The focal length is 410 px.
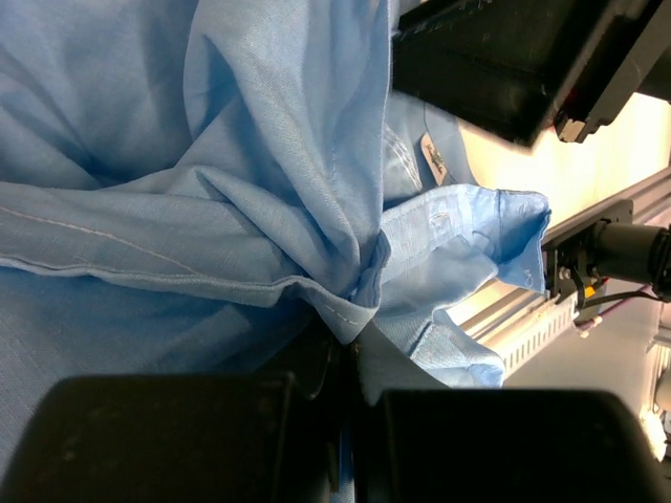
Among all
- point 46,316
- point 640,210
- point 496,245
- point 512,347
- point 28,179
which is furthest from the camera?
point 640,210

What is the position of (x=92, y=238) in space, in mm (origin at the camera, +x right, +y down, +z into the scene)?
(-71, -4, 115)

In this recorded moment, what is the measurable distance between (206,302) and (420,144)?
0.175 metres

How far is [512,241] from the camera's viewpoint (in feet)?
0.790

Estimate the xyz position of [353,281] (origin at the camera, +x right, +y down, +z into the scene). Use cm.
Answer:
(0.4, 0.9, 12.8)

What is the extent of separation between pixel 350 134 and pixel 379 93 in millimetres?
18

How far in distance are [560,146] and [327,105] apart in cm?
32.1

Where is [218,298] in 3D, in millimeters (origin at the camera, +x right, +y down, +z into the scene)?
(-35, 13, 118)

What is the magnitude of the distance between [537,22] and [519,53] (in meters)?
0.012

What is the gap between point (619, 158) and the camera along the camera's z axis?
1.561ft

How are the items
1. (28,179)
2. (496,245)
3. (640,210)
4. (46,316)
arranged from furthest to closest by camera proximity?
(640,210) → (496,245) → (28,179) → (46,316)

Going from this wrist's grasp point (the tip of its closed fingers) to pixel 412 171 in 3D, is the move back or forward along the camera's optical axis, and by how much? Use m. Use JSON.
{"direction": "forward", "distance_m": 0.083}

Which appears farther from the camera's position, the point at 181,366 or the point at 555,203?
the point at 555,203

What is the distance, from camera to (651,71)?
0.149 metres

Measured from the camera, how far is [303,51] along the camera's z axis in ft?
0.457

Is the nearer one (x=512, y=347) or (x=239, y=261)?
(x=239, y=261)

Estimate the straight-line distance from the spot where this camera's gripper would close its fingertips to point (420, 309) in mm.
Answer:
64

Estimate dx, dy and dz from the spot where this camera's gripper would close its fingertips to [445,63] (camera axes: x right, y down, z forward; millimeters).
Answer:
(42, -97, 20)

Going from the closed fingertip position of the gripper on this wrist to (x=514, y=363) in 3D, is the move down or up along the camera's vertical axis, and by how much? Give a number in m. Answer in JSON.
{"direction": "down", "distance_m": 0.091}

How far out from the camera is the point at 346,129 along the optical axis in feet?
0.481

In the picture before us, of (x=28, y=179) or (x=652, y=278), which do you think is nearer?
(x=28, y=179)

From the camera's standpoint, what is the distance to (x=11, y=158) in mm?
130

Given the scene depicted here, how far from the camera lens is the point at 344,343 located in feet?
0.329

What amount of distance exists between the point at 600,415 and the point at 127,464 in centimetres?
3.7

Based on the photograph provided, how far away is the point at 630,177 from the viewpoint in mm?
510

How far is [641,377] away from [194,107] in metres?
0.857

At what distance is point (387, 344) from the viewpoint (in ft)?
0.322
